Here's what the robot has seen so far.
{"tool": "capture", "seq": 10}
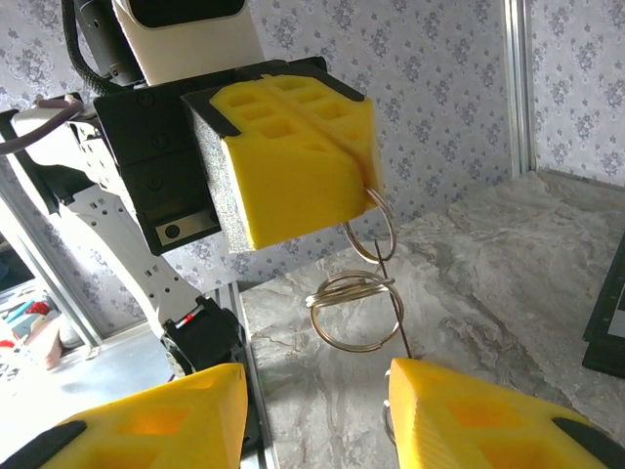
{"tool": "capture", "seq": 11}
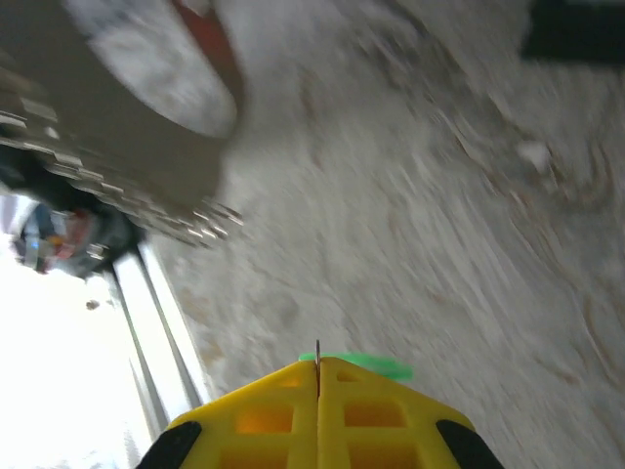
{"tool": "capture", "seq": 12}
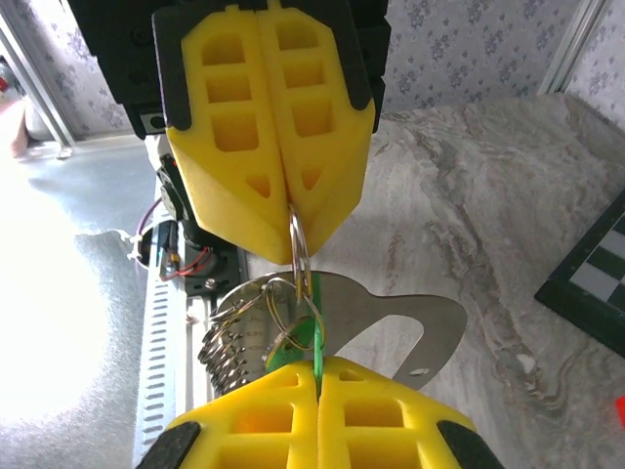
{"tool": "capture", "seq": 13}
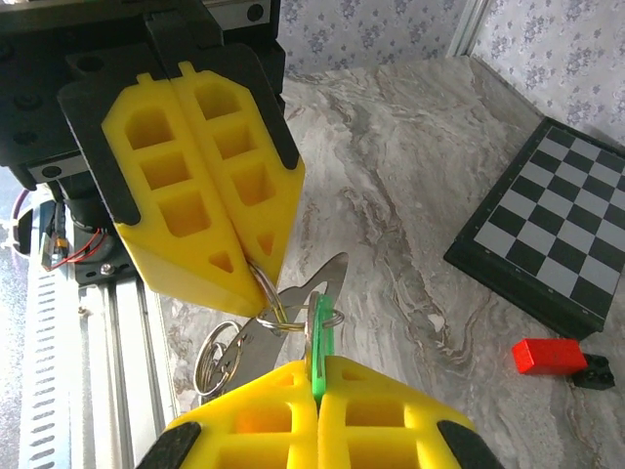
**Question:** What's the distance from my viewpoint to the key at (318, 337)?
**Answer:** 0.078m.

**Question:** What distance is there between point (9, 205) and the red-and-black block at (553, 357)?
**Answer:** 0.659m.

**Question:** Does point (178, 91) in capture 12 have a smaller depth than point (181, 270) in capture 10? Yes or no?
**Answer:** Yes.

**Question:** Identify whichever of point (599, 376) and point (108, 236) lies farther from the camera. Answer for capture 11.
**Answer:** Point (108, 236).

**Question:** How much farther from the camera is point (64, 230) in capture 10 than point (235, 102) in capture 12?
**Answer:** 0.595m.

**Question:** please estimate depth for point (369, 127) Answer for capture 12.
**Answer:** 0.093m.

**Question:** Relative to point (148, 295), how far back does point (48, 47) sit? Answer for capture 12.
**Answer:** 0.118m.

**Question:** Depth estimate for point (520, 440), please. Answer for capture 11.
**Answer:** 0.210m.

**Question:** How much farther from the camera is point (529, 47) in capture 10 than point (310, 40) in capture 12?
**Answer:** 0.682m.

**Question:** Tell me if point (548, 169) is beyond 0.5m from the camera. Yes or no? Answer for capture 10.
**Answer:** Yes.

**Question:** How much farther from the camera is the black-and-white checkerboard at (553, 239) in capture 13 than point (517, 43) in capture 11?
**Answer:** 0.163m.

